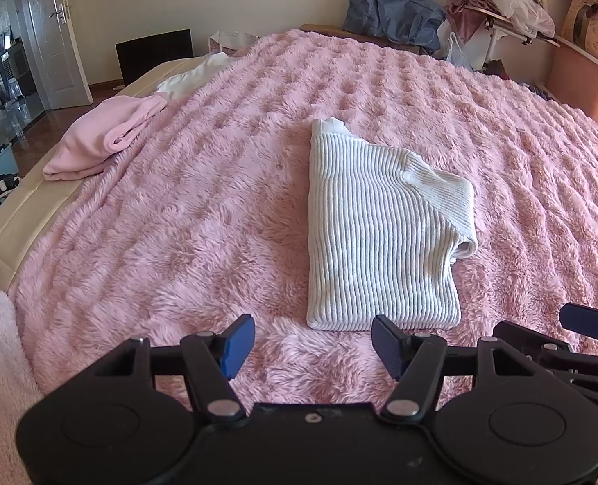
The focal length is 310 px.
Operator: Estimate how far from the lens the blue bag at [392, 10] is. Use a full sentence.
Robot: From the viewpoint of this photo, the blue bag at [392, 10] is 114.0 cm away.
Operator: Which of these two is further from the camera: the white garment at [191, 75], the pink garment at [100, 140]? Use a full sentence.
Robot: Between the white garment at [191, 75] and the pink garment at [100, 140], the object deeper in the scene is the white garment.
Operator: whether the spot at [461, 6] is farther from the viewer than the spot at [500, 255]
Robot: Yes
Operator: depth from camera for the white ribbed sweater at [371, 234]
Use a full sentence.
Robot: Relative to the camera, the white ribbed sweater at [371, 234] sits at a depth of 30.7 cm.
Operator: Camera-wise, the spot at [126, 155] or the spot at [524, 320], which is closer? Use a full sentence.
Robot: Between the spot at [524, 320] and the spot at [126, 155], the nearer to the camera turns out to be the spot at [524, 320].
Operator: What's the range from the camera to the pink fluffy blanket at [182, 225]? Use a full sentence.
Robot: The estimated depth of the pink fluffy blanket at [182, 225] from the camera is 35.1 cm.
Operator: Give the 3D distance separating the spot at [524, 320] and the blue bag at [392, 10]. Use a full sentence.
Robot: As the crow flies, the spot at [524, 320] to the blue bag at [392, 10] is 153.4 cm.
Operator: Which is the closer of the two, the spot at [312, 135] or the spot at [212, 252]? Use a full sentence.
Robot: Checking the spot at [312, 135] against the spot at [212, 252], the one with less depth is the spot at [212, 252].
